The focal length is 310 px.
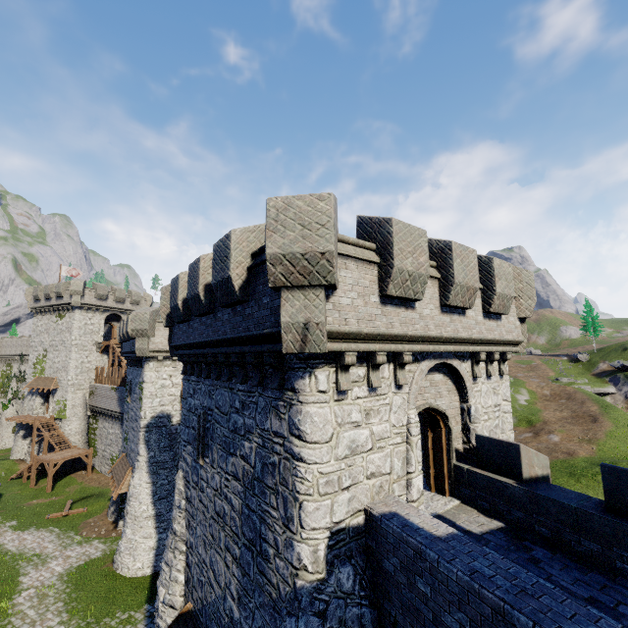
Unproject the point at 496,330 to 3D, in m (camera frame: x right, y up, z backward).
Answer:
(6.32, -0.56, -10.90)

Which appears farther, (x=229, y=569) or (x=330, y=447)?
(x=229, y=569)

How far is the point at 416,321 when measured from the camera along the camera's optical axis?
822 cm

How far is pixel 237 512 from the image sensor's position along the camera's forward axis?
8.68 meters

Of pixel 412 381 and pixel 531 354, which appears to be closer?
pixel 412 381

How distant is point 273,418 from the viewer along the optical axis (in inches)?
296

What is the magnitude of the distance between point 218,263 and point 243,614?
9063mm

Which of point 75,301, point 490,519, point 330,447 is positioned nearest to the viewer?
point 330,447

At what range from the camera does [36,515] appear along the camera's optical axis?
27891 millimetres

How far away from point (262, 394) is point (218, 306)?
3.28m

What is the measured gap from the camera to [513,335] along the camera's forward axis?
11.7m

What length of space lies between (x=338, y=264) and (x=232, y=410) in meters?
5.69

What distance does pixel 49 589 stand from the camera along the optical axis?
62.4 feet

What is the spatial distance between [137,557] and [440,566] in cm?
2331

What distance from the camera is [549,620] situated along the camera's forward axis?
3.98m

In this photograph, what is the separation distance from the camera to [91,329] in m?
41.7

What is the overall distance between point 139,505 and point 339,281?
23.0m

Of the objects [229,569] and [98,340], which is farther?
[98,340]

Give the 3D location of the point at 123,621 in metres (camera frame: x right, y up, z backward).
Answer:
(-10.11, -16.30, -16.64)

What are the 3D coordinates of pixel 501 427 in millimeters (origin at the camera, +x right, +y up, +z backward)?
(6821, -4114, -11398)

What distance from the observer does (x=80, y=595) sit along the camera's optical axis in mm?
18531

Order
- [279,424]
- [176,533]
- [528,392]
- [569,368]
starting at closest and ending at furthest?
1. [279,424]
2. [176,533]
3. [528,392]
4. [569,368]

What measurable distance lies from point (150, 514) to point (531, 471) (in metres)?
22.9
